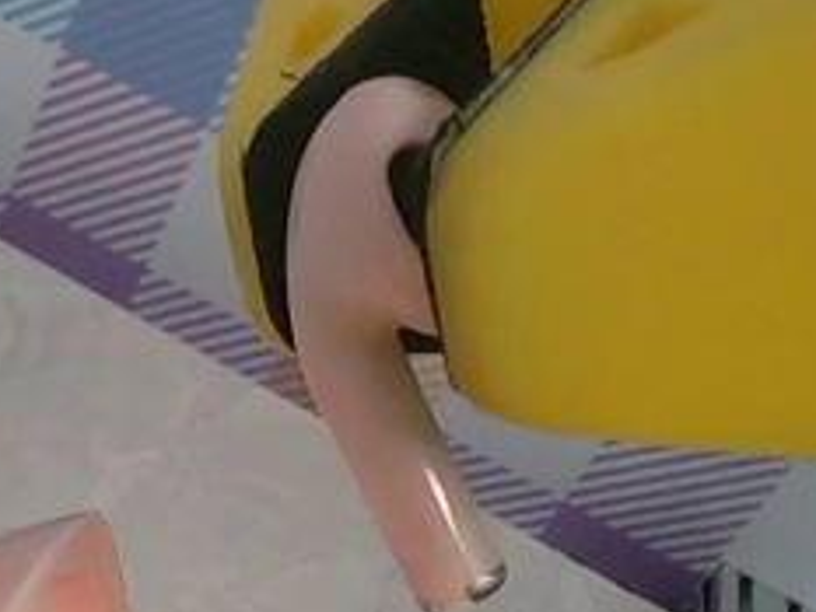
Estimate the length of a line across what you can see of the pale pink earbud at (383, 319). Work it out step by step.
Real span ~ 3.2 cm
Opposite edges: (358, 84), (413, 592)
Span in the image = sqrt((413 - 358)**2 + (592 - 84)**2) = 511 px
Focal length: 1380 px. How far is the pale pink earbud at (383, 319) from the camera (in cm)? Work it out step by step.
Distance = focal length * real span / span in the image = 1380 * 3.2 / 511 = 8.6 cm
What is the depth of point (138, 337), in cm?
67.8
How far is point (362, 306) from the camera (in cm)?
8.3
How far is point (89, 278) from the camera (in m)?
0.781
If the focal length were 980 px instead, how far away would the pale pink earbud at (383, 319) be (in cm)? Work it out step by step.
Distance = focal length * real span / span in the image = 980 * 3.2 / 511 = 6.1 cm
